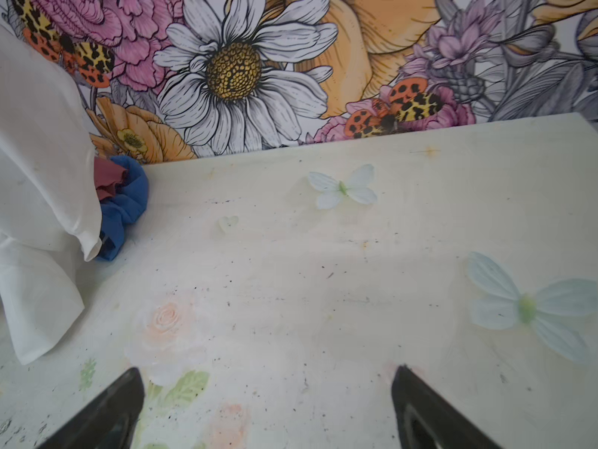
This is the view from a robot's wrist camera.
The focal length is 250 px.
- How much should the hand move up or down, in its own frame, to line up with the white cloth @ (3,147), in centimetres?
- up: 5.1 centimetres
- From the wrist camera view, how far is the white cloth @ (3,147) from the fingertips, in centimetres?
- 31.9 centimetres
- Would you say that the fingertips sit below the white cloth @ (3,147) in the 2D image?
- yes
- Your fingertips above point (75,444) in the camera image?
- yes
